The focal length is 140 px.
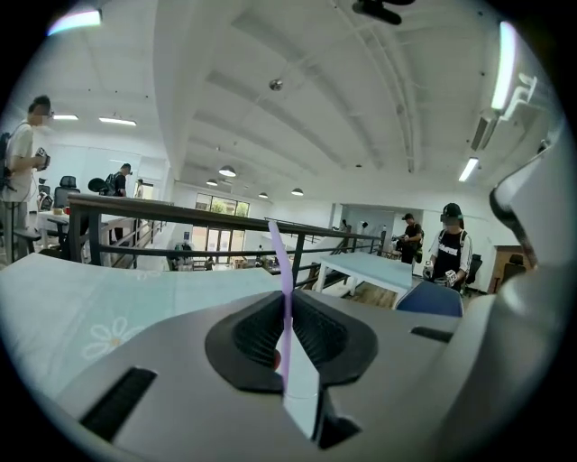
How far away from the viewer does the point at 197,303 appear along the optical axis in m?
0.353

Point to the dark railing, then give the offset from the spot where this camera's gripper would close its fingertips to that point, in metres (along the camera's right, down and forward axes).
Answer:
[180, 217], offset (-0.528, -0.097, 0.457)

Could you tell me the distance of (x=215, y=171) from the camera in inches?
227.87

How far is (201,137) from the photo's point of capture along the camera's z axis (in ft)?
11.723

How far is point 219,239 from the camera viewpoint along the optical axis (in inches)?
285.09

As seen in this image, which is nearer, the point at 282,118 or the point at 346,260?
the point at 346,260

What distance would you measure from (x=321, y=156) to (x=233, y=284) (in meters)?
5.090

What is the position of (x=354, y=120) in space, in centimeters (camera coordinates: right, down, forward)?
(154.9, -242.8, 243.5)

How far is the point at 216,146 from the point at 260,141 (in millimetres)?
1668

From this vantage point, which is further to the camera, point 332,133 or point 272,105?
point 332,133

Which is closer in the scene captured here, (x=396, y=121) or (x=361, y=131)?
(x=396, y=121)

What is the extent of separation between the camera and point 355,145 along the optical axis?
3462 mm

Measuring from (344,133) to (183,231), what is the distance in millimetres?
7870

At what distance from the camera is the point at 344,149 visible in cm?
378.7

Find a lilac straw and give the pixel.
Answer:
(286, 272)

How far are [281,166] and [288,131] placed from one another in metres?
2.349

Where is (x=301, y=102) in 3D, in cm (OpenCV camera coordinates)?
(31.5, -266.2, 229.0)

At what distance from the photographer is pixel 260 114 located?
108.68 inches

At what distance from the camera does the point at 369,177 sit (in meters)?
4.506
